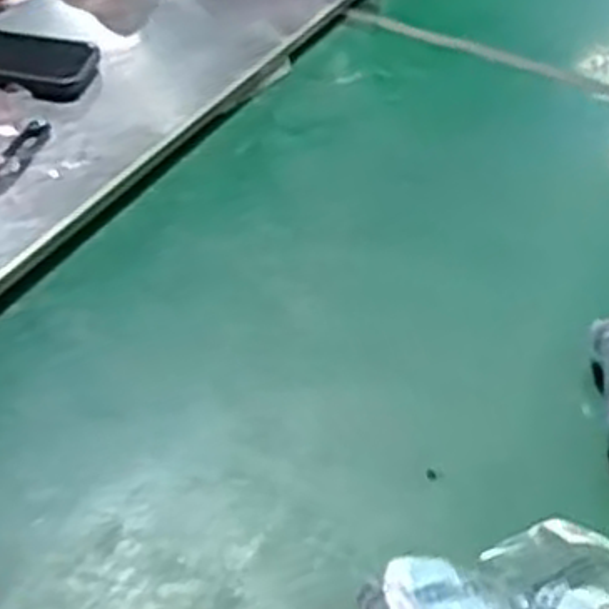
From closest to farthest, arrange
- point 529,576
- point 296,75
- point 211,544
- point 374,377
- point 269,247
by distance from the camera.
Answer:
point 529,576 < point 211,544 < point 374,377 < point 269,247 < point 296,75

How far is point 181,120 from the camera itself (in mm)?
982

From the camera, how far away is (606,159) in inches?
38.68

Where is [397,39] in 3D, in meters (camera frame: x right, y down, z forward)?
(0.097, -0.276, 1.195)

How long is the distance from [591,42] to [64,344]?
86.6cm

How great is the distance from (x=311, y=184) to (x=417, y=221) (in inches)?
3.95

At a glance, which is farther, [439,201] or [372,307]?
[439,201]

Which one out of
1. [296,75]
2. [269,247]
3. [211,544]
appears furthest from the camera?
[296,75]

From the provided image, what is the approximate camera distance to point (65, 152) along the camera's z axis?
2.998ft

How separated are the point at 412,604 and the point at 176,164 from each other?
1.709 ft

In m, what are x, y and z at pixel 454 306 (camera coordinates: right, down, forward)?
(0.111, 0.001, 0.849)

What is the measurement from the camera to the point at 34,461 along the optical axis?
2.358ft

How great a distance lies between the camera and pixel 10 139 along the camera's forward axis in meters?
0.933

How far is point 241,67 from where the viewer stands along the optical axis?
1.060m

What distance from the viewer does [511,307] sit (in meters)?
0.852

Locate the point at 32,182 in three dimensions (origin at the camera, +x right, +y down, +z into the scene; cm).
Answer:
(-20.6, -9.3, 89.1)

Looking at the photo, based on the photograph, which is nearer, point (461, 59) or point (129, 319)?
point (129, 319)

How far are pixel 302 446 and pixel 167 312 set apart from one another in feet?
0.534

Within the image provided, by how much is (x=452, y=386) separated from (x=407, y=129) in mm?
339

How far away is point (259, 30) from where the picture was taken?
45.42 inches

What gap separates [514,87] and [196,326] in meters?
0.450

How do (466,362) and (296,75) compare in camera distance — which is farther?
(296,75)

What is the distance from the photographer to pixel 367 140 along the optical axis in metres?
1.031
